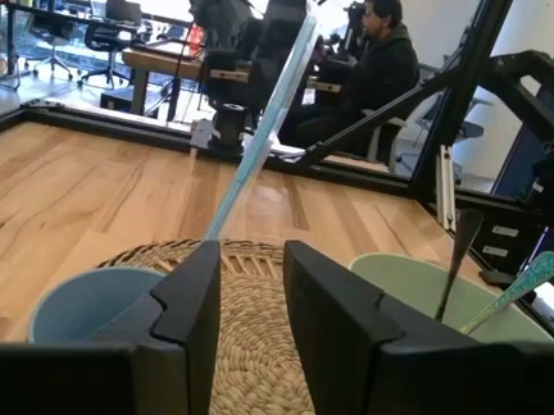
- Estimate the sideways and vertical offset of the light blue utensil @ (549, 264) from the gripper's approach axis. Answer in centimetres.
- It's 26 cm to the right and 12 cm down.
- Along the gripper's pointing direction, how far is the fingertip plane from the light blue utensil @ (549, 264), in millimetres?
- 200 mm in the pointing direction.
